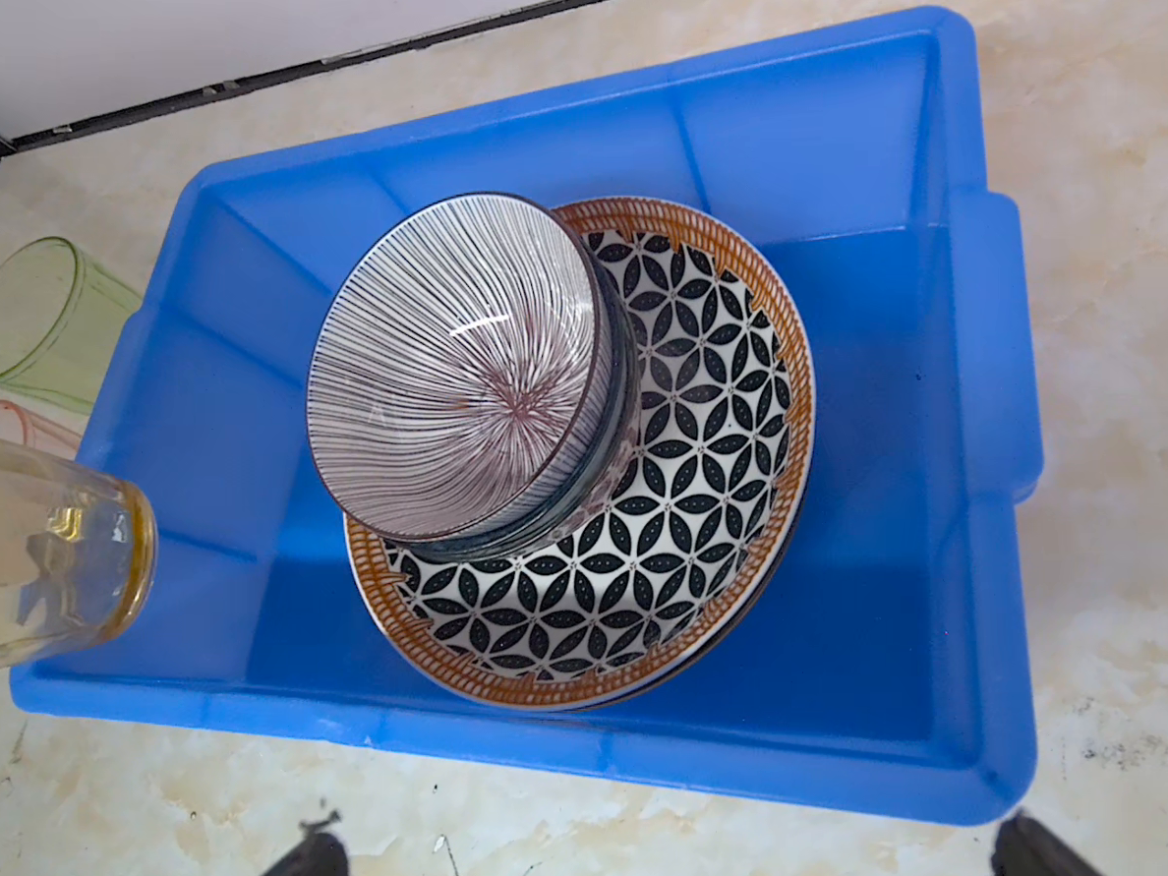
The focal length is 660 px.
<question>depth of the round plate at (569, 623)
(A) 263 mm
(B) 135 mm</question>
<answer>A</answer>
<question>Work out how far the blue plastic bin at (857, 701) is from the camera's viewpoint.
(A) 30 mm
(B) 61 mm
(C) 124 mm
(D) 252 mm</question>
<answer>D</answer>
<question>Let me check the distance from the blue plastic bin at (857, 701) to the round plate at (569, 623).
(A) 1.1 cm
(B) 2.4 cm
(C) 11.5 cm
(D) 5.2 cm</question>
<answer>C</answer>
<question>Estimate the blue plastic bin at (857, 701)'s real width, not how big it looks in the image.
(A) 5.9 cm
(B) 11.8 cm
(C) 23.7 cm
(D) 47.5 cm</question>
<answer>C</answer>
